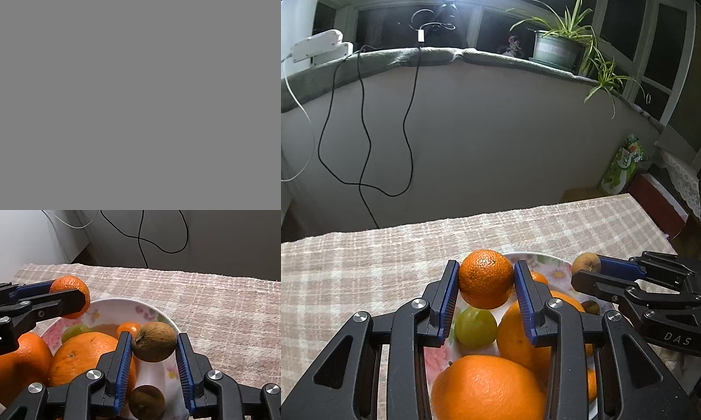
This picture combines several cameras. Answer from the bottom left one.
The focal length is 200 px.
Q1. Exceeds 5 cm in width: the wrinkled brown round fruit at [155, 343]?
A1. No.

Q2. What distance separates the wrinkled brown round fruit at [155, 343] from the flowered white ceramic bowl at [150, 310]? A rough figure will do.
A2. About 7 cm.

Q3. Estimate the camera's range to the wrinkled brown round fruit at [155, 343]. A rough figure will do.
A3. About 11 cm.

